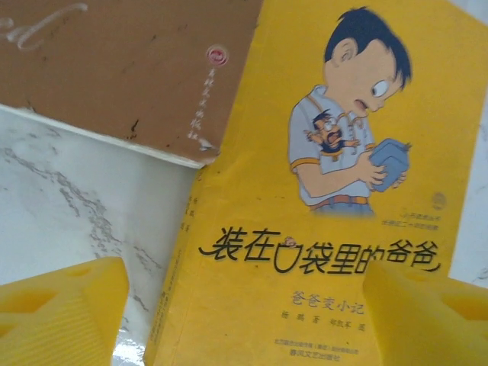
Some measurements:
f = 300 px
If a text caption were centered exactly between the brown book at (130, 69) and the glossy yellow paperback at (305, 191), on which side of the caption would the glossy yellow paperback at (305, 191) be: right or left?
right
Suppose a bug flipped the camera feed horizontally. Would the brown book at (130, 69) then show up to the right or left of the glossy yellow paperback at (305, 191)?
right
